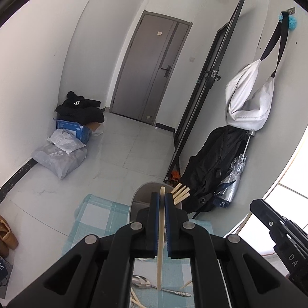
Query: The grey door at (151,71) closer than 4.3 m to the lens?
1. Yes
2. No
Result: 1
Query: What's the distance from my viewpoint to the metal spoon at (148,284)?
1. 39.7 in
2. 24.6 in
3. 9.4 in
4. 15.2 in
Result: 3
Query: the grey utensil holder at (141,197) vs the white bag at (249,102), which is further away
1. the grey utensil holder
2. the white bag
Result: 2
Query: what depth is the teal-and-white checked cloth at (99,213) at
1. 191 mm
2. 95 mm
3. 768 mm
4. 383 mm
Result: 4
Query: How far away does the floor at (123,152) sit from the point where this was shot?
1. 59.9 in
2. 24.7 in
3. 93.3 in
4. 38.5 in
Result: 1
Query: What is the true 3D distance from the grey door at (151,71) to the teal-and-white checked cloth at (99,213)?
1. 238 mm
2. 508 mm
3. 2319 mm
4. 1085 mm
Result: 3
